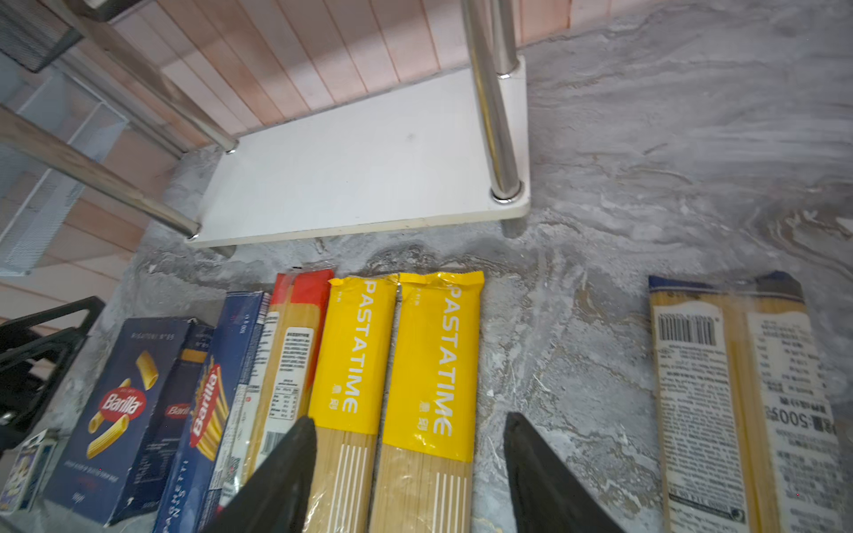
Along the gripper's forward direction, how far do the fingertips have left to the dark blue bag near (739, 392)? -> That'd be 7.6 centimeters.
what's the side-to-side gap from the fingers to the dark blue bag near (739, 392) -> That's 22.4 centimeters to the right.
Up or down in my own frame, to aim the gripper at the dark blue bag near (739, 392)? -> Shift down.
